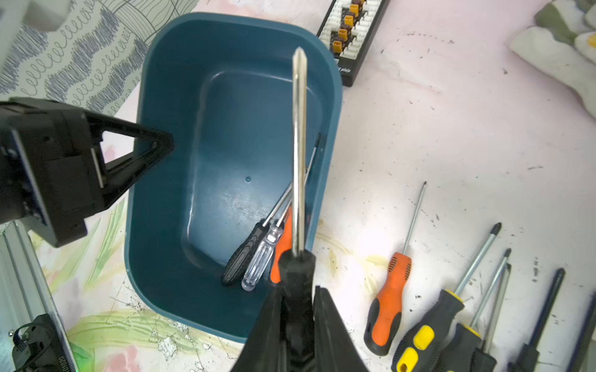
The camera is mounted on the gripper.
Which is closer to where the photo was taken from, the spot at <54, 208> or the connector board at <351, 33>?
The spot at <54, 208>.
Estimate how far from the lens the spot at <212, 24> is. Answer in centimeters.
17.5 centimeters.
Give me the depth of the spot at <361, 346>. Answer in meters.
0.202 meters.
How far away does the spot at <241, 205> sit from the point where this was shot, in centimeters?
24.0 centimeters.
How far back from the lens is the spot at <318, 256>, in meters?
0.230 meters.
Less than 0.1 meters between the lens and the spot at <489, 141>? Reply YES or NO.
NO.
